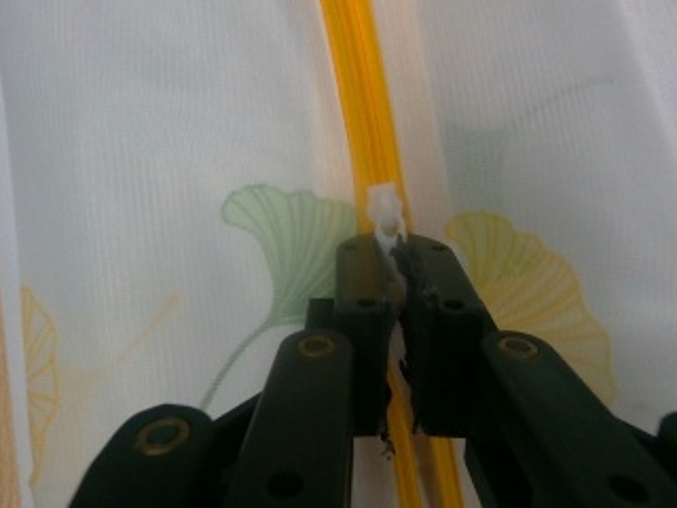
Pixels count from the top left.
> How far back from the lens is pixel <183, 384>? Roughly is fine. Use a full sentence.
Measured from the camera, pixel <183, 384> is 10cm away.
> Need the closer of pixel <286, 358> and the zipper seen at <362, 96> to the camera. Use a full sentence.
Of pixel <286, 358> and the zipper seen at <362, 96>, the one in front from the camera's view is pixel <286, 358>.
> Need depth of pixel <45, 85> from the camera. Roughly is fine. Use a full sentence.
The depth at pixel <45, 85> is 12cm.
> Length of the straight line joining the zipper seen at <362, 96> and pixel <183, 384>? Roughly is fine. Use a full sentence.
The distance from the zipper seen at <362, 96> to pixel <183, 384> is 7cm.
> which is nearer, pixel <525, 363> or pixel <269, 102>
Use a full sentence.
Between pixel <525, 363> and pixel <269, 102>, the one closer to the camera is pixel <525, 363>.
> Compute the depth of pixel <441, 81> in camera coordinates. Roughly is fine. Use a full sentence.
The camera sees pixel <441, 81> at a depth of 10cm.
